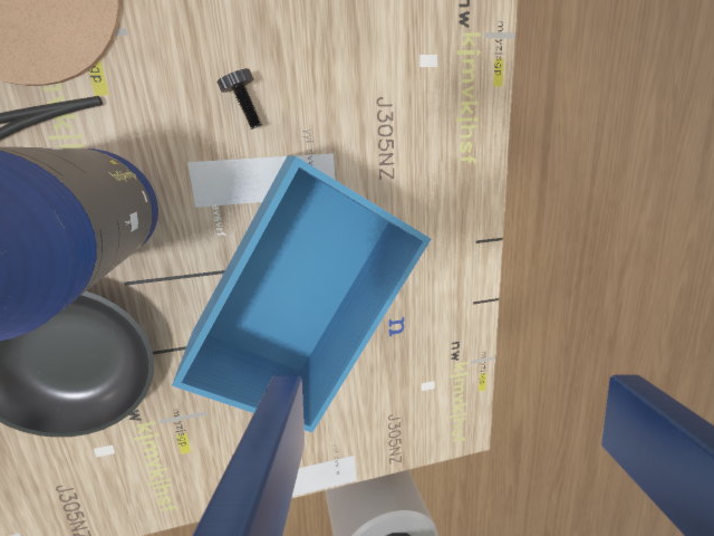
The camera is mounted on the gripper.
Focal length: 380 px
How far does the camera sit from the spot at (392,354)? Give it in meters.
Around 0.296 m.
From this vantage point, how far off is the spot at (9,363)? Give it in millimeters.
Estimated at 228 mm.
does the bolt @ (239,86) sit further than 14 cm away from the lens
Yes.
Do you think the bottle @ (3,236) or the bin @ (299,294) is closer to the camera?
The bottle sits closer.
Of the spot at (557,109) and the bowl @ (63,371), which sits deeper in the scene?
The spot at (557,109).
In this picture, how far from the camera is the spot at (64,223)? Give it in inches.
It's about 4.9 in away.
